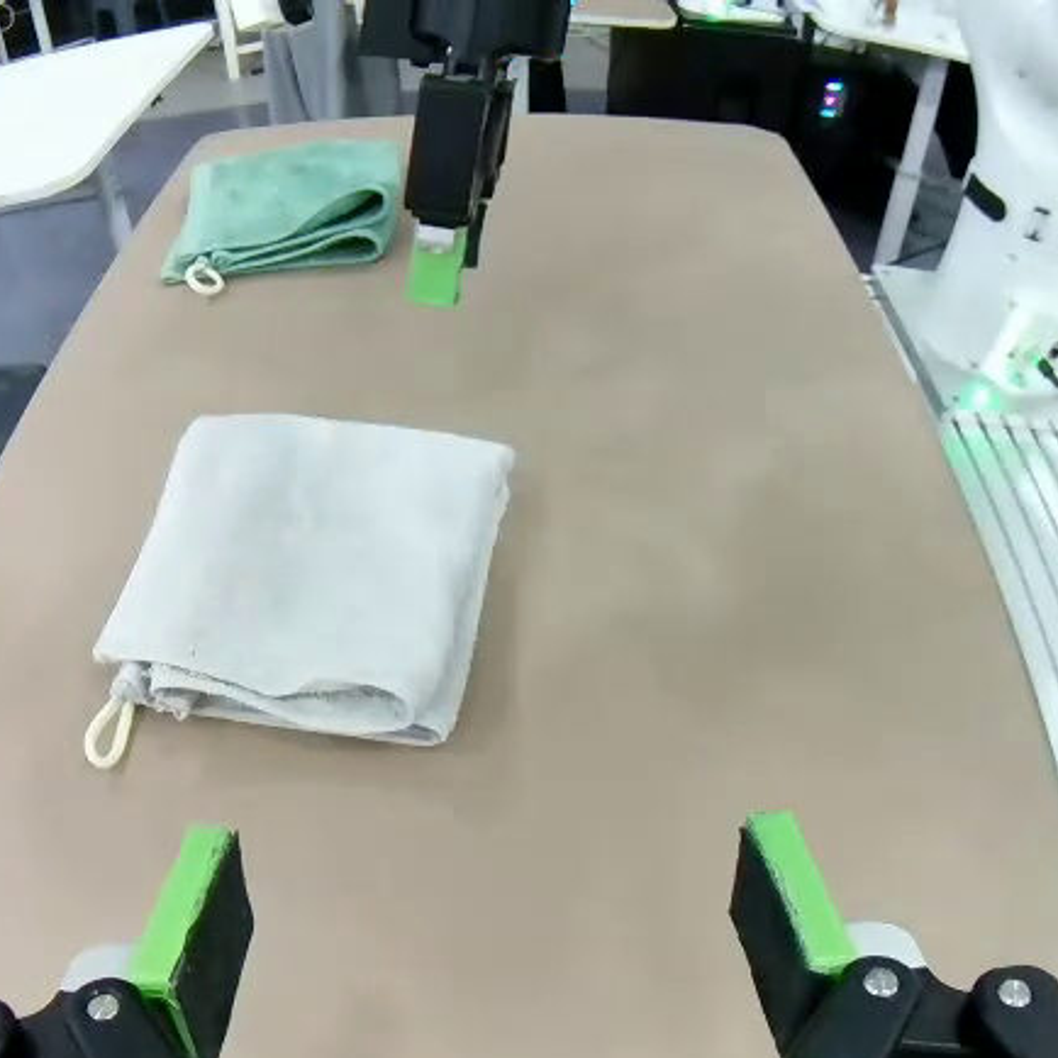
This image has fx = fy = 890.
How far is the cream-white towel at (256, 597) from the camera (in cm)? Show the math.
Physical size ≈ 17.4 cm
Opposite edges: (127, 583), (478, 621)
Size in the image = √((478 - 127)² + (621 - 583)²) = 353 px
Distance from the camera = focal length × physical size / size in the image = 890 × 17.4 / 353 = 43.9 cm
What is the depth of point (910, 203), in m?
1.765
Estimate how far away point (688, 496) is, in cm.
47.3
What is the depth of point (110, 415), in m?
0.528
